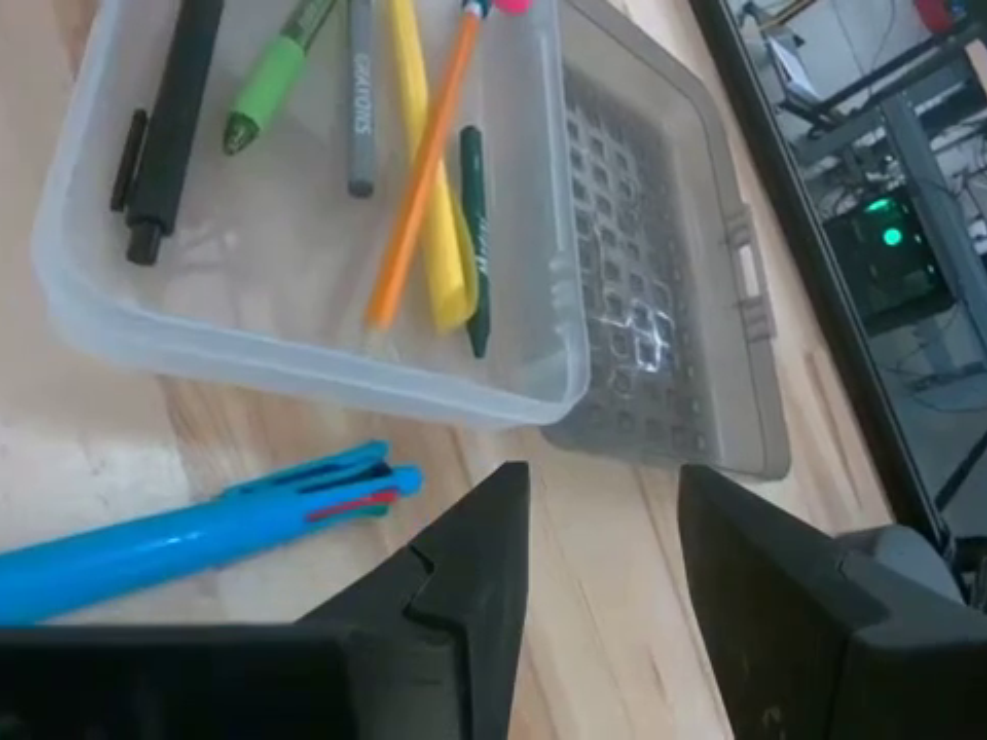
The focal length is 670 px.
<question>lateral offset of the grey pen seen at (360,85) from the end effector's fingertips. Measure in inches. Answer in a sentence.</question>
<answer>I need to move sideways to line up with the grey pen seen at (360,85), and the move is 2.7 inches to the left.</answer>
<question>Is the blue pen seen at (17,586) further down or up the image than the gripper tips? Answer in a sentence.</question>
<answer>In the image, the blue pen seen at (17,586) appears further down.</answer>
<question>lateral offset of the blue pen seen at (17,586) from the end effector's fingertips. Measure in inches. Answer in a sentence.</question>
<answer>I need to move sideways to line up with the blue pen seen at (17,586), and the move is 4.1 inches to the left.</answer>
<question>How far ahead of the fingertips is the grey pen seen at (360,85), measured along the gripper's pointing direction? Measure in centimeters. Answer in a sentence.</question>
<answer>The axial distance from the jaws to the grey pen seen at (360,85) is 13.6 centimeters.</answer>
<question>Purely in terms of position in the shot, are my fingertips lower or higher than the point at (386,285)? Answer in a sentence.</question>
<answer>In the shot, the fingertips appear lower than the point at (386,285).</answer>
